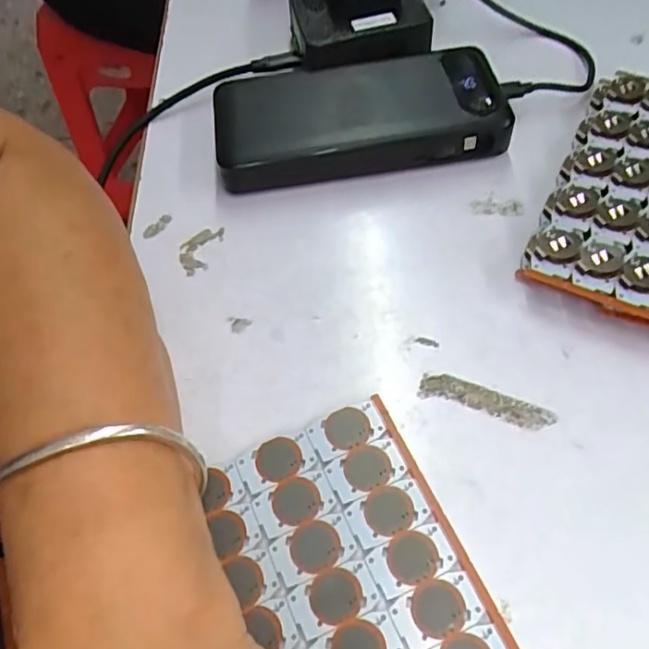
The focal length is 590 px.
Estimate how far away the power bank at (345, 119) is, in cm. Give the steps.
Endpoints: (215, 144), (509, 102)
Physical span: about 17.0 cm
Span in pixels = sqrt((509 - 215)^2 + (144 - 102)^2) = 297 px
Distance from the camera = focal length * physical span / span in pixels = 590 * 17.0 / 297 = 33.8 cm
